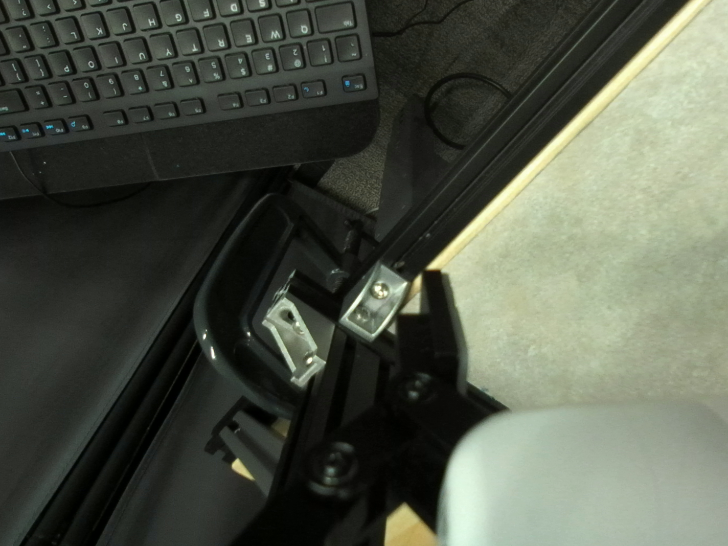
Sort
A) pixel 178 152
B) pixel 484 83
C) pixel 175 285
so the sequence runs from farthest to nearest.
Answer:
pixel 484 83 → pixel 175 285 → pixel 178 152

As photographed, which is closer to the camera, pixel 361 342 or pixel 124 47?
pixel 361 342

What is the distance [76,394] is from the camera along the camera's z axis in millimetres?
580

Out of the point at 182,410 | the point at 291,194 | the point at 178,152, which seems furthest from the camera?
the point at 291,194

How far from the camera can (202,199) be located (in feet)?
3.087

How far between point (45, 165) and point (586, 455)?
18.85 inches

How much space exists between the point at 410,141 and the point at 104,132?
1.862ft

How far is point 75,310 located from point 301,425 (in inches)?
21.61

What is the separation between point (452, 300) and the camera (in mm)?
132

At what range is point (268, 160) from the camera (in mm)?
421

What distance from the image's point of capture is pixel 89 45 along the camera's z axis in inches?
14.84

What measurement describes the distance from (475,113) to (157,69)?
0.794m

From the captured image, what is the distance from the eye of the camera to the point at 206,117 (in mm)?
392

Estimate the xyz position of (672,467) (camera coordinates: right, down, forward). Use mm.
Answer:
(40, 25, 70)

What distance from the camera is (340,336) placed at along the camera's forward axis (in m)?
0.252

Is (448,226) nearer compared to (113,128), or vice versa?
(448,226)

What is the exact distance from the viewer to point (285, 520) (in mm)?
90

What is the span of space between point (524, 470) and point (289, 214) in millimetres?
329

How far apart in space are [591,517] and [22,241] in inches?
30.74

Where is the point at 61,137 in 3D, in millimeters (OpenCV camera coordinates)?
(-225, -101, 412)

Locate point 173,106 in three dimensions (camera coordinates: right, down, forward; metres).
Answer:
(-0.135, -0.118, 0.391)

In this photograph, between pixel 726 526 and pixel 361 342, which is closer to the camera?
pixel 726 526

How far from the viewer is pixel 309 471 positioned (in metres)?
0.095
